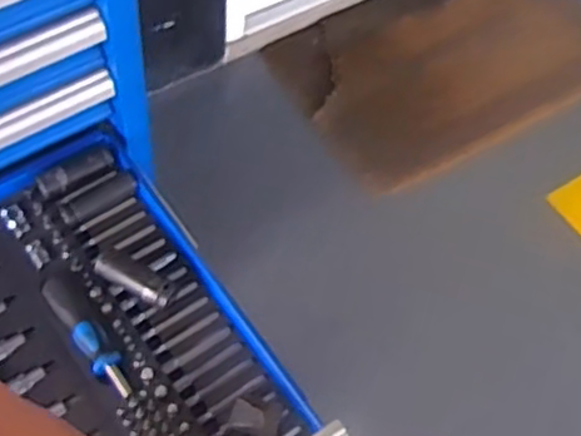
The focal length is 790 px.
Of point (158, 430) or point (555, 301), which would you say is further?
point (555, 301)

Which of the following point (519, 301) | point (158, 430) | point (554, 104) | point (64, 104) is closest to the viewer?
point (158, 430)

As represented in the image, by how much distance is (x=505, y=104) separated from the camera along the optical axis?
1661mm

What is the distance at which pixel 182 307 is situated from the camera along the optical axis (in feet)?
2.521

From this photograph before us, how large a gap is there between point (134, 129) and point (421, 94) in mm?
954

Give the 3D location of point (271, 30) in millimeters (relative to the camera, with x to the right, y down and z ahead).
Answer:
(-41, -392, 1660)

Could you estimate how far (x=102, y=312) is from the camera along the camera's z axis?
0.743 metres

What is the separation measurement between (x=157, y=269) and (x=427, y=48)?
111.3 centimetres

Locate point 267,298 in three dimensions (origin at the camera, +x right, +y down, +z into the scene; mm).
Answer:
(-42, 148, 1448)

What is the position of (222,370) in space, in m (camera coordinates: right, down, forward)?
(-0.064, 0.143, 0.746)

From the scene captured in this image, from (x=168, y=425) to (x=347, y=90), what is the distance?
1.064m

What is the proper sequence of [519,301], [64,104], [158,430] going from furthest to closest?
[519,301]
[64,104]
[158,430]

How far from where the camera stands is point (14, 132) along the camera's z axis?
769 millimetres

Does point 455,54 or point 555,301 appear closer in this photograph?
point 555,301

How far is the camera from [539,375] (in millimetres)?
1437

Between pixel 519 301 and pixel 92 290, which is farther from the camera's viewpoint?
pixel 519 301

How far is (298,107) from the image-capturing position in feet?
5.252

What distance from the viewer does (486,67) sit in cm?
170.5

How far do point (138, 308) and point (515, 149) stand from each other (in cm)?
105.6

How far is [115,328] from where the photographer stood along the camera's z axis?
0.736m

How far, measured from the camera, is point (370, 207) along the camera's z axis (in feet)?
5.023

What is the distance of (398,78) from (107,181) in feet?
3.251

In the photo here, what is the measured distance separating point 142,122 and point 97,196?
0.091 metres
